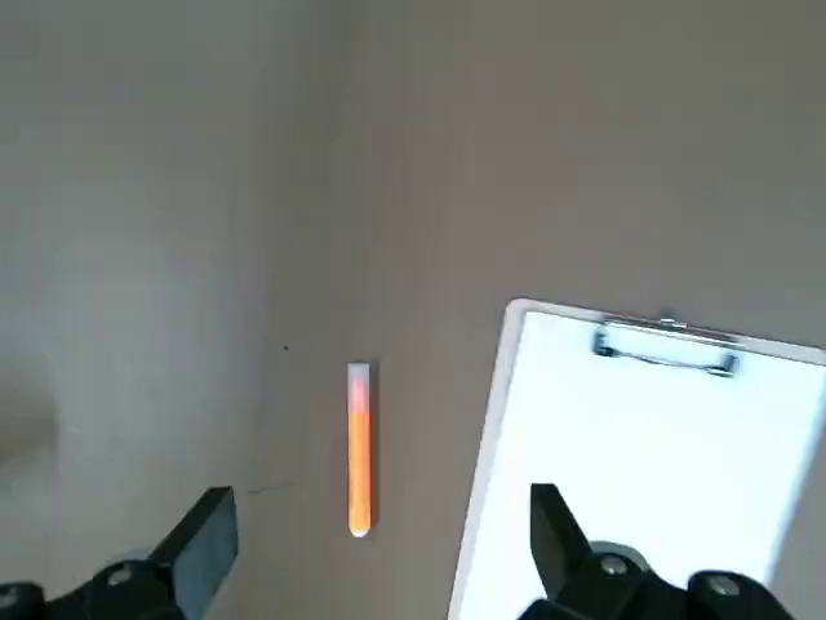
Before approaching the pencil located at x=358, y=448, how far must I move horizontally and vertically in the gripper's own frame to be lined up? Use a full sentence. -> The in-plane displacement from the gripper axis to the pencil located at x=358, y=448 amounts to 1.4 inches left and 2.9 inches down.
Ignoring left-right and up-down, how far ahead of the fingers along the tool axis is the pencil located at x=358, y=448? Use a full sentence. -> Along the tool axis, the pencil located at x=358, y=448 sits beyond the tool tip by 8.4 inches.
